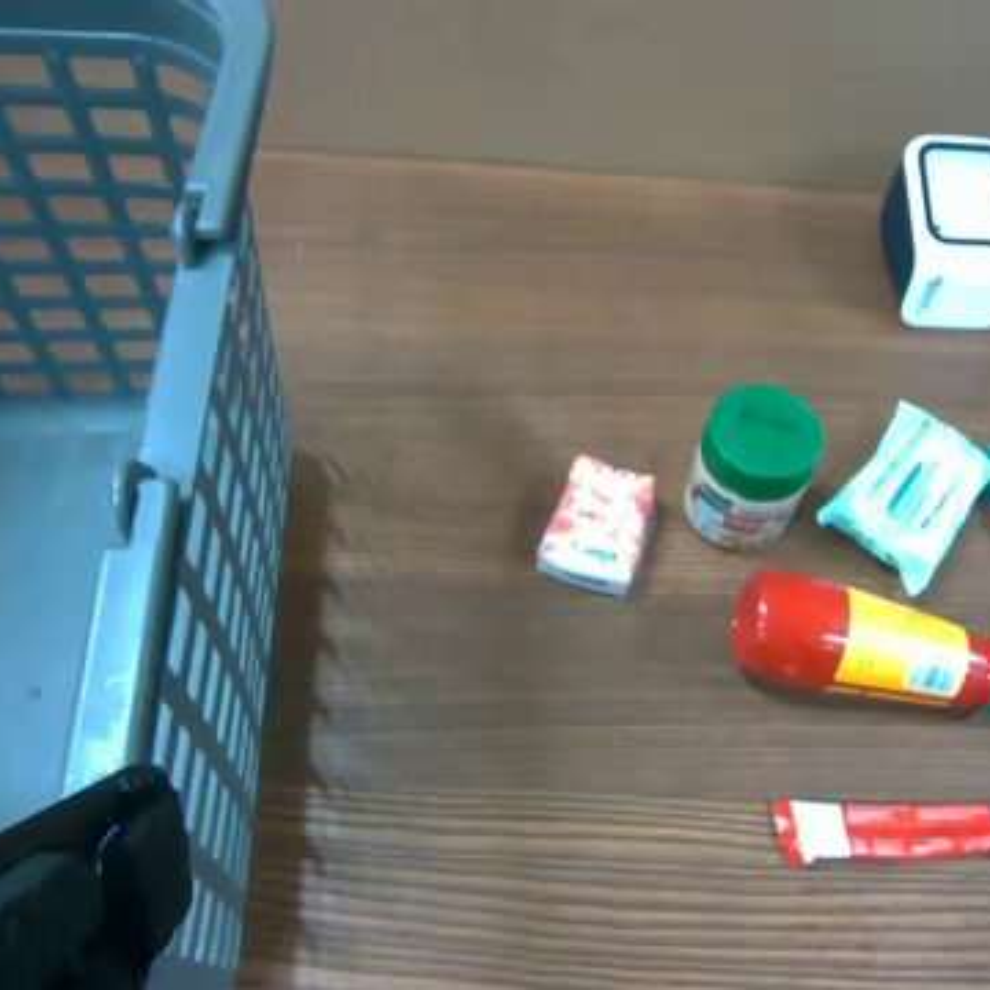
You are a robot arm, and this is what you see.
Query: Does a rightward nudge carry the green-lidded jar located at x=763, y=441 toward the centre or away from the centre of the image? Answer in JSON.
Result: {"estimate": "away from the centre"}
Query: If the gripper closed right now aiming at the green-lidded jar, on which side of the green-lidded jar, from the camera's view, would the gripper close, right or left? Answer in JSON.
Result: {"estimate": "left"}
